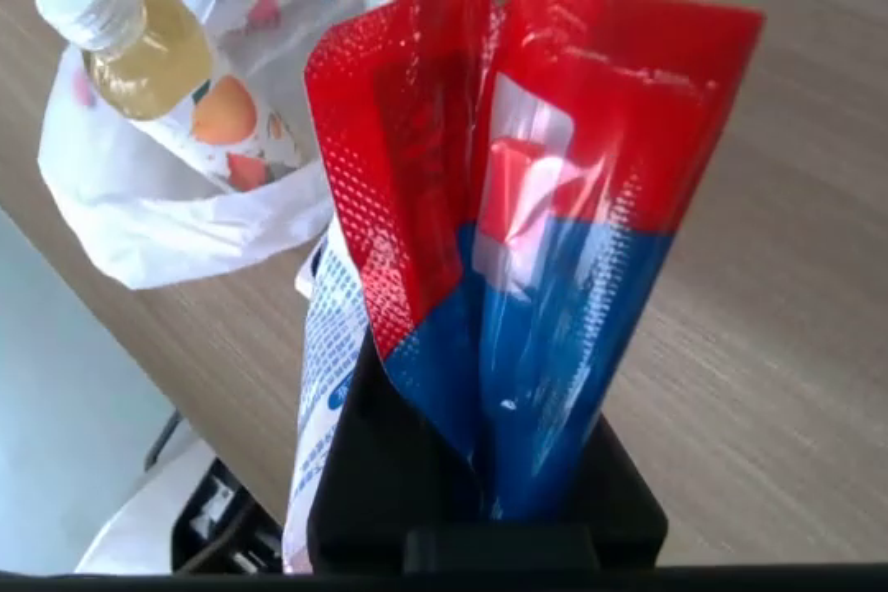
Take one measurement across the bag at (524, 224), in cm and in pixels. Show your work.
Actual size ≈ 4.0 cm
Edge pixels: (319, 137), (654, 280)
Size in pixels = √((654 − 319)² + (280 − 137)²) = 364 px
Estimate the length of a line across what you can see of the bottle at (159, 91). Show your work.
Actual size ≈ 5.9 cm
Edge pixels: (128, 118), (215, 45)
Size in pixels = √((215 − 128)² + (118 − 45)²) = 114 px
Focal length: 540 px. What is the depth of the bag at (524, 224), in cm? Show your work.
Distance from the camera = focal length × actual size ÷ size in pixels = 540 × 4.0 ÷ 364 = 5.9 cm
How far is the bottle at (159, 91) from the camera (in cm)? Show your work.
Distance from the camera = focal length × actual size ÷ size in pixels = 540 × 5.9 ÷ 114 = 27.9 cm
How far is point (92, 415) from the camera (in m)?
1.281
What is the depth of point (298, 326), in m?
0.354
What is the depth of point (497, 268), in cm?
6.5
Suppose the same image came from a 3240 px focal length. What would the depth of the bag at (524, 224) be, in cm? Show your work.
Distance from the camera = focal length × actual size ÷ size in pixels = 3240 × 4.0 ÷ 364 = 35.6 cm
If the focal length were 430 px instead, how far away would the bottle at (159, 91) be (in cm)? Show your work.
Distance from the camera = focal length × actual size ÷ size in pixels = 430 × 5.9 ÷ 114 = 22.3 cm
